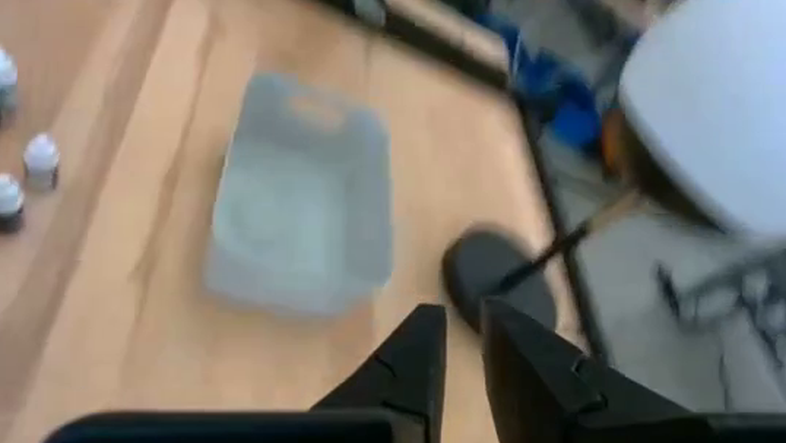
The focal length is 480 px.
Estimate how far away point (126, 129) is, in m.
0.396
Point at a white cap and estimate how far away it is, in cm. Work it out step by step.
Pixel: (3, 201)
Opposite edges: (3, 174), (3, 214)
Size in the image = 214 - 174 = 40 px
Actual size ≈ 2.5 cm
Depth = focal length × actual size / size in the image = 480 × 2.5 / 40 = 30.0 cm
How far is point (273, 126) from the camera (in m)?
0.435
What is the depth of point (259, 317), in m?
0.376
